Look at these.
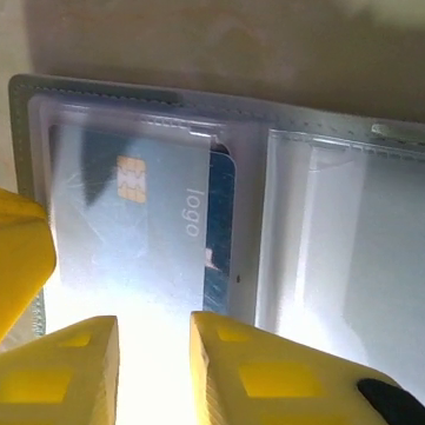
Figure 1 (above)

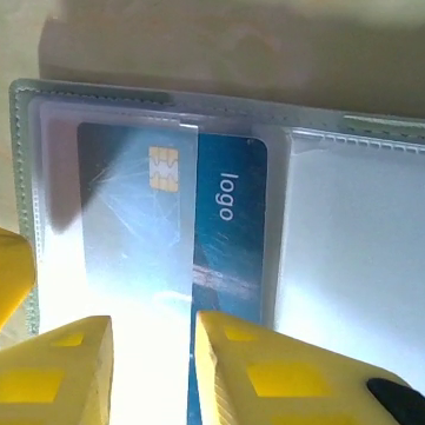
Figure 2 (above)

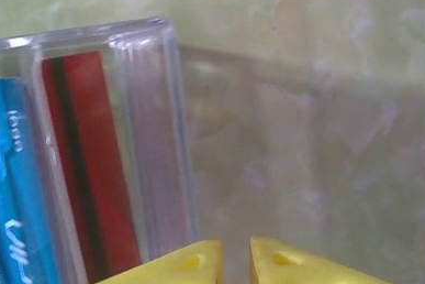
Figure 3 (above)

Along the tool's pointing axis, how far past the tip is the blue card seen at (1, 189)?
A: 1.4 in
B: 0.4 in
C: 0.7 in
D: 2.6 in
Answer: A
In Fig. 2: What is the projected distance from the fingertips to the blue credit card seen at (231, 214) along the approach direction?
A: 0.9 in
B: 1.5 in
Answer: A
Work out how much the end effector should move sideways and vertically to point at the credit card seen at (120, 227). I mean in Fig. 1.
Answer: Left by 0.3 in / up by 0.2 in
